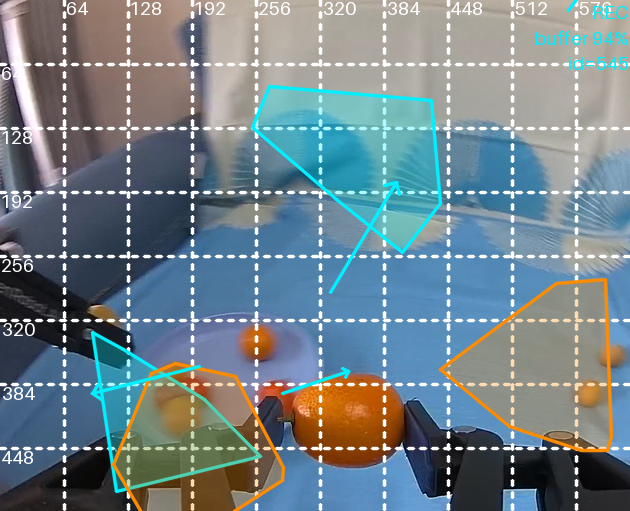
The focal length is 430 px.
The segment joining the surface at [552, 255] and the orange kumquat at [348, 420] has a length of 0.57 metres.
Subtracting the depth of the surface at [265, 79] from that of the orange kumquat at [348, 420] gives -0.61 metres.
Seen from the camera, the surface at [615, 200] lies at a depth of 0.59 metres.
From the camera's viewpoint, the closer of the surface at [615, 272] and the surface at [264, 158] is the surface at [615, 272].
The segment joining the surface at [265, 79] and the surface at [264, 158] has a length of 0.14 metres.
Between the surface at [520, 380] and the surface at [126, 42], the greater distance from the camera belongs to the surface at [126, 42].
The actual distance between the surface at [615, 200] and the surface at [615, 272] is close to 0.15 metres.
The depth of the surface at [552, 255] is 0.57 metres.
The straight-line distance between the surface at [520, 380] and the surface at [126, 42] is 1.12 metres.
